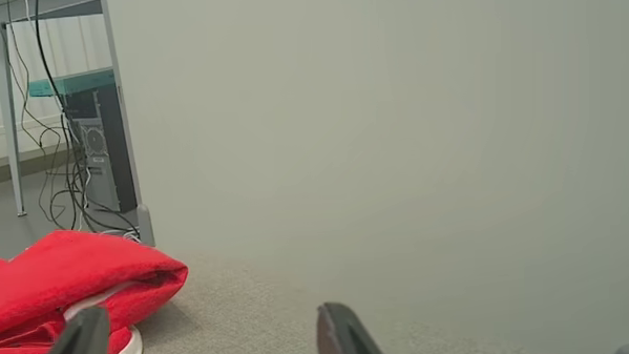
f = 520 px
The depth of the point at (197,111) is 92.6 centimetres.
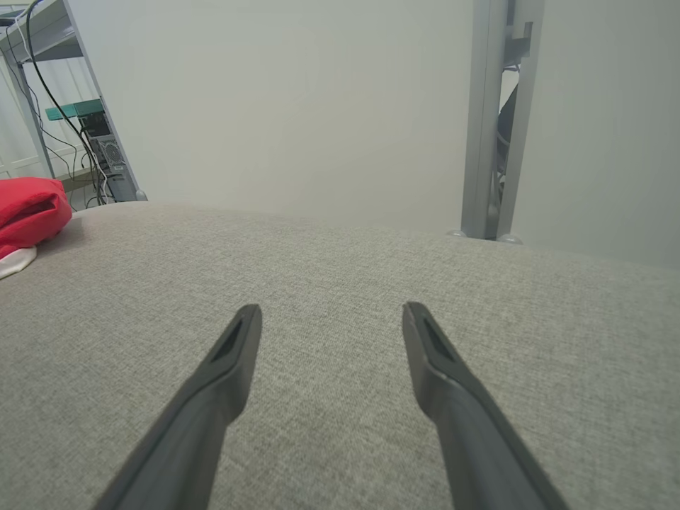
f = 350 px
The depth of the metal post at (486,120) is 46.4 centimetres.
